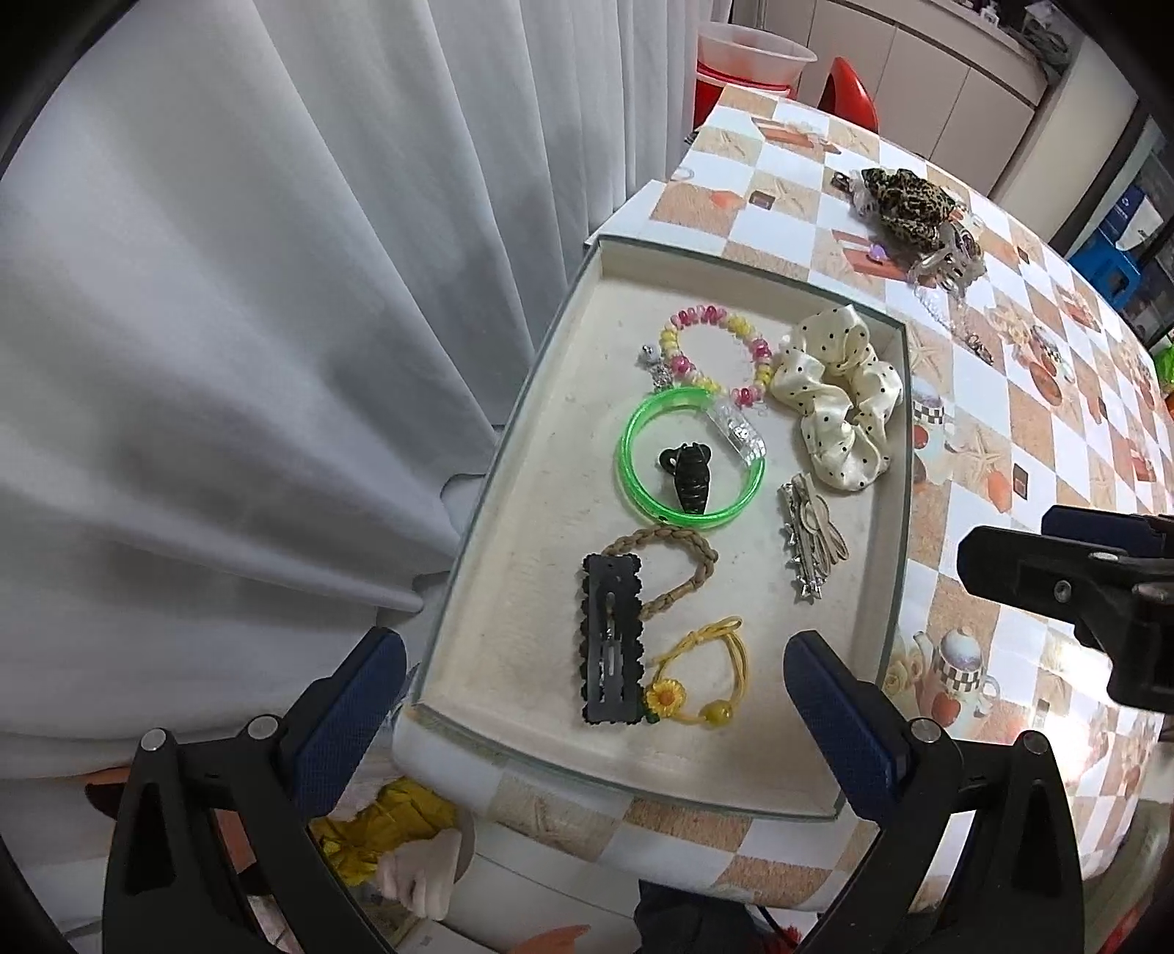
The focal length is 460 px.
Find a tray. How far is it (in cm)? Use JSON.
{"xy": [499, 680], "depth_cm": 21.8}
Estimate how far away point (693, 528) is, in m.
0.229
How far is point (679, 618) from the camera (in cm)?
21.9
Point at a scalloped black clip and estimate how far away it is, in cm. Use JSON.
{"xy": [613, 671], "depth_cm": 20.1}
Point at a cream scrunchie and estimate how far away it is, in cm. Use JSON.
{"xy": [850, 455], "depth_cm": 22.6}
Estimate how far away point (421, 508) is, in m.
0.629
